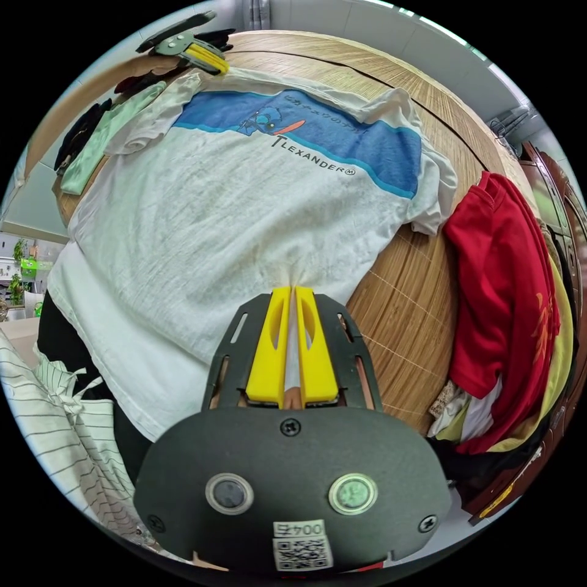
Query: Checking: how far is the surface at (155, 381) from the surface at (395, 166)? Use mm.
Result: 458 mm
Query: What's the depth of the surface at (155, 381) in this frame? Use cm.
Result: 17 cm
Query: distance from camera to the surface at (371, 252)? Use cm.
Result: 19 cm
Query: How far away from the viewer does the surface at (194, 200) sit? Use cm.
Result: 17 cm
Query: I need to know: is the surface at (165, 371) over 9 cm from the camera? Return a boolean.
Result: true
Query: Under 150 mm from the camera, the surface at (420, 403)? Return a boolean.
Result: false
